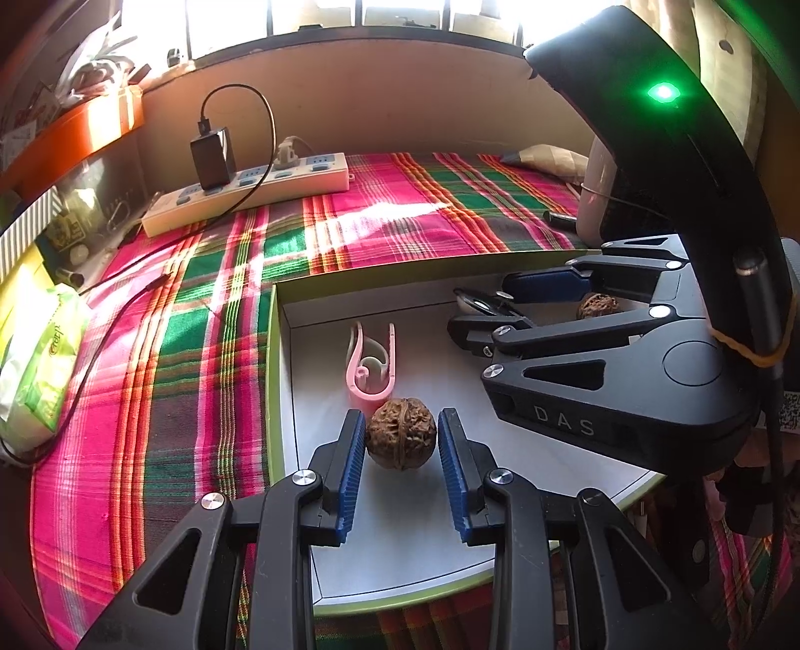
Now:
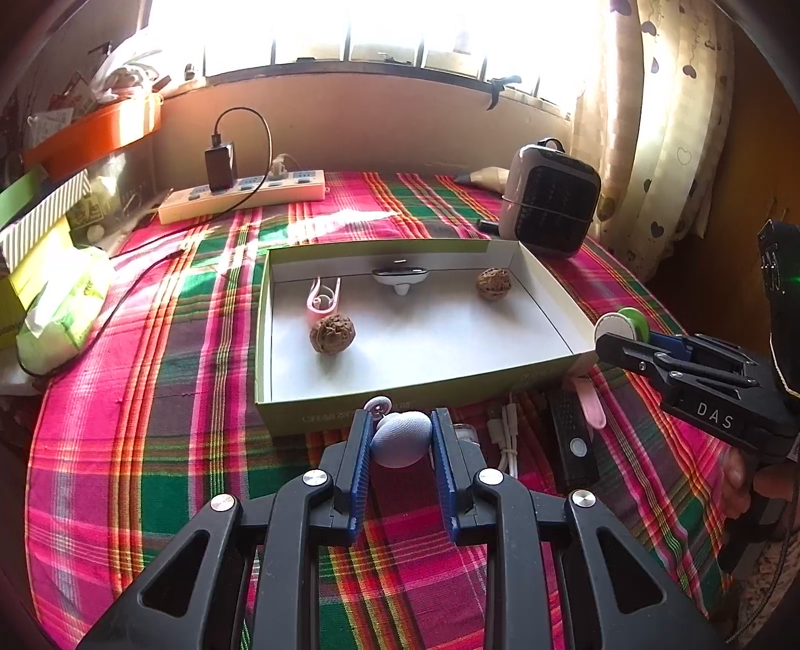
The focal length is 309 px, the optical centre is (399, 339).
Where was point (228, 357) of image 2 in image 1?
[233, 466]
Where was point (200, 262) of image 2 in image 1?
[188, 293]
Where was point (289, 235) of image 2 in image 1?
[307, 245]
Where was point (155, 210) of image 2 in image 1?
[141, 220]
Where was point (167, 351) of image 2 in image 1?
[150, 445]
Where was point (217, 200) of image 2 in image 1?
[211, 202]
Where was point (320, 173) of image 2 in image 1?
[341, 156]
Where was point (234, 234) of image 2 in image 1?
[232, 247]
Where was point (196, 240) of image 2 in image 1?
[184, 259]
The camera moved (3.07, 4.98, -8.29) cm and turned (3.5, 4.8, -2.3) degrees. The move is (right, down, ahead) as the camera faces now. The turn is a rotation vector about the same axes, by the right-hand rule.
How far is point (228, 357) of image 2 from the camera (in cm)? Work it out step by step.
In image 1: (233, 466)
Lens distortion: too large to triangulate
Depth by eye ≈ 19.1 cm
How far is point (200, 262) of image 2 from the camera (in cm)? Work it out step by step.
In image 1: (188, 293)
Lens distortion: too large to triangulate
Depth by eye ≈ 26.4 cm
